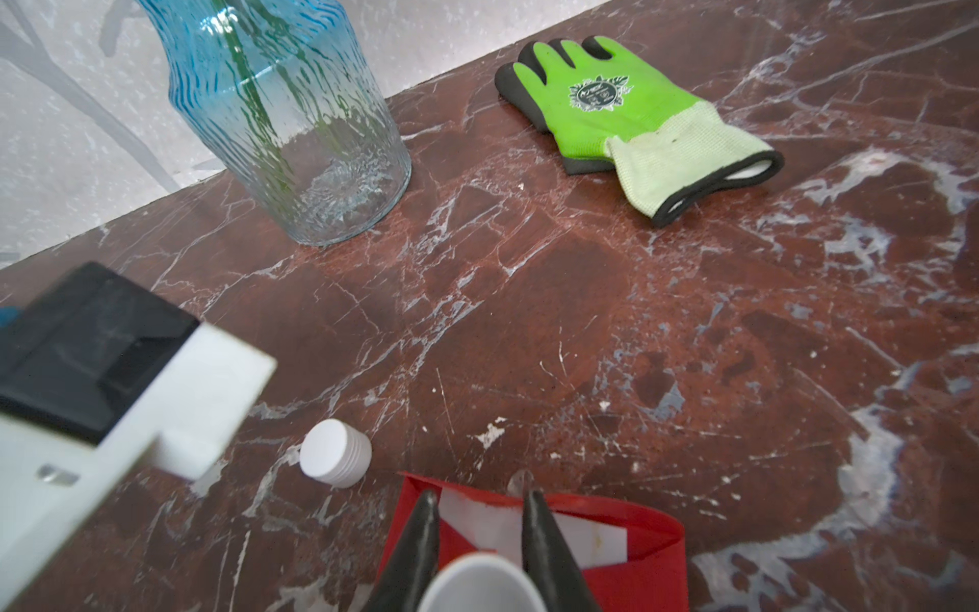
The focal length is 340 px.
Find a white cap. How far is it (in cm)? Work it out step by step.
Pixel: (334, 451)
Edges: (304, 439), (367, 468)
Apparent size = √((367 − 304)² + (468 − 439)²) = 69 px
Actual size ≈ 3.1 cm
Distance from the camera = focal length × actual size ÷ apparent size = 340 × 3.1 ÷ 69 = 15.3 cm
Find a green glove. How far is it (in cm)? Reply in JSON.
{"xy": [623, 122], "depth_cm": 23.8}
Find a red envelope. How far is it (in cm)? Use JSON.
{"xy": [644, 583], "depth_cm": 11.3}
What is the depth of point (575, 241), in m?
0.207
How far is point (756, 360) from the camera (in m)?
0.144
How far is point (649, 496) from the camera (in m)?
0.129
